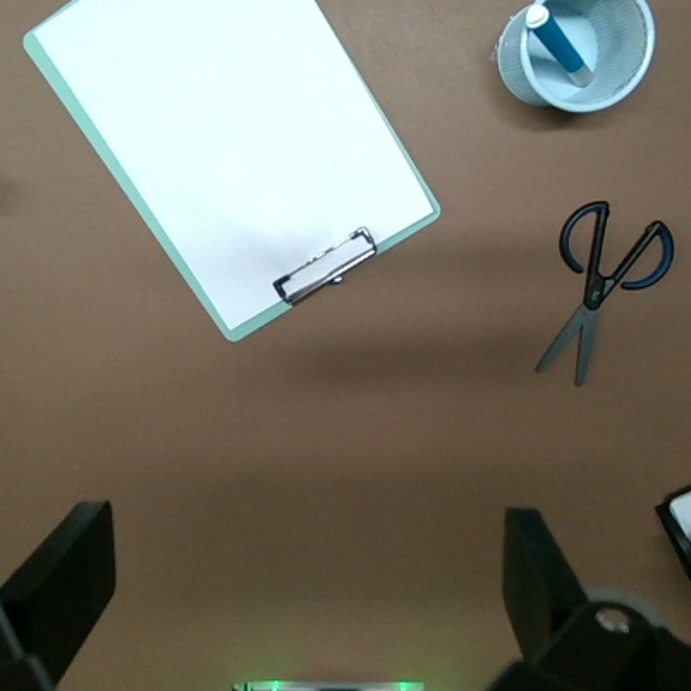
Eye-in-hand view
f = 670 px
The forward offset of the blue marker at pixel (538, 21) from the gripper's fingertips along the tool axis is 28.4 cm.
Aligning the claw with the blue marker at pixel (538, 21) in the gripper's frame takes 12.9 cm right and 19.5 cm up.
